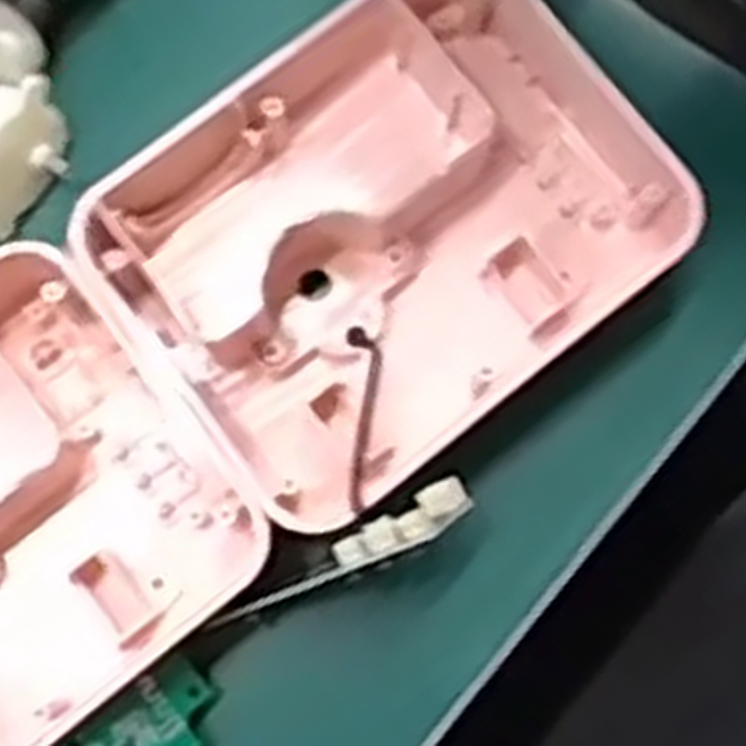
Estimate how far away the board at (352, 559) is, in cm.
36.1
